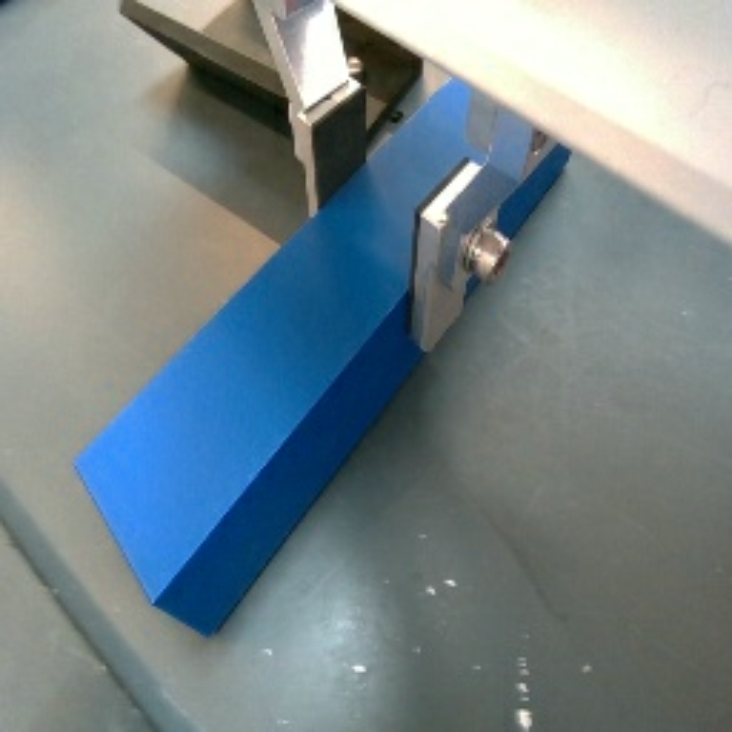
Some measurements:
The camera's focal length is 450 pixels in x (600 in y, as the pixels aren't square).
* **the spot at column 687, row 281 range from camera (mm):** 169
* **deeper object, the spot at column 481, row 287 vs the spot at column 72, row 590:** spot at column 481, row 287
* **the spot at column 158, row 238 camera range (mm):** 194
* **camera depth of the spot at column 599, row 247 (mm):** 178
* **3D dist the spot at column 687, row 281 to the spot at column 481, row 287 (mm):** 78
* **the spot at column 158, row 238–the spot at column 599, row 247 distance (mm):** 185
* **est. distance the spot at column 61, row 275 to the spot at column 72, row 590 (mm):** 104
